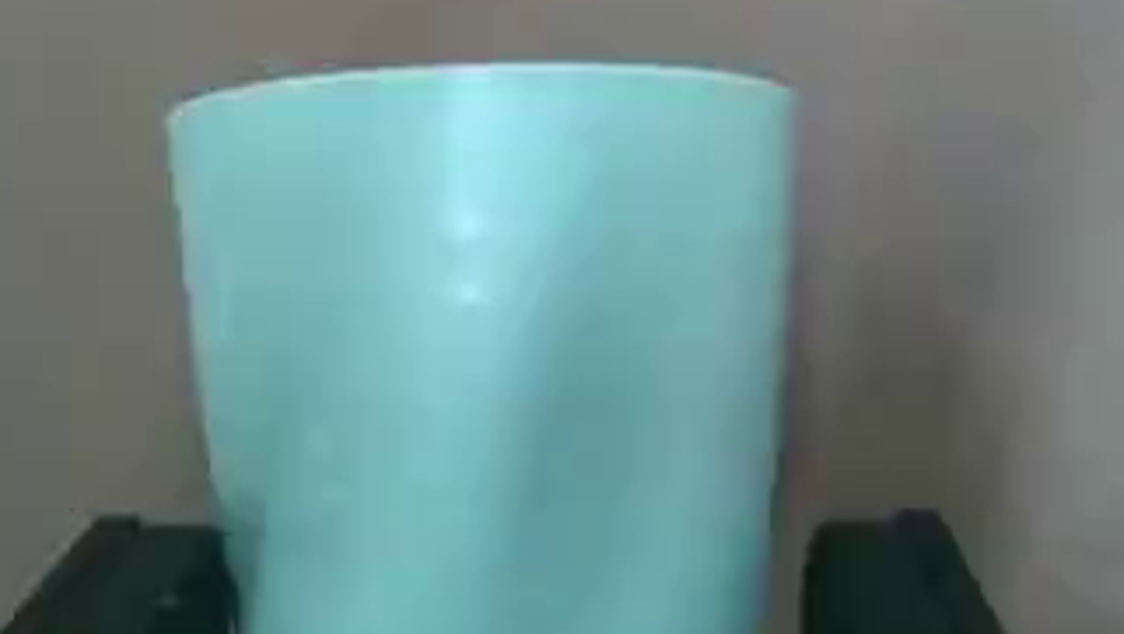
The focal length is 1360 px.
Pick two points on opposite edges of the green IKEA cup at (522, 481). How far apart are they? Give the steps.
Physical size: about 6.1 cm
Edges: (215, 481), (772, 481)
Size in the image = 772 - 215 = 557 px
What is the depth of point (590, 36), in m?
0.21
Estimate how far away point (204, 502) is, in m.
0.20
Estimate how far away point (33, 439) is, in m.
0.21
